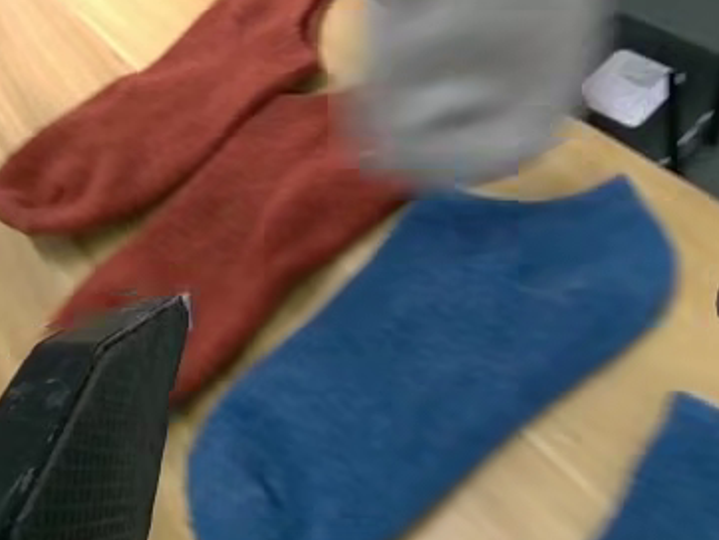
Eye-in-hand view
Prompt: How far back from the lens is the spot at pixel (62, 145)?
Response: ~369 millimetres.

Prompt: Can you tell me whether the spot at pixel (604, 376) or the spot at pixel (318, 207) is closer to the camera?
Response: The spot at pixel (604, 376).

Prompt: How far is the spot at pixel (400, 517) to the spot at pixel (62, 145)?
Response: ~241 millimetres.

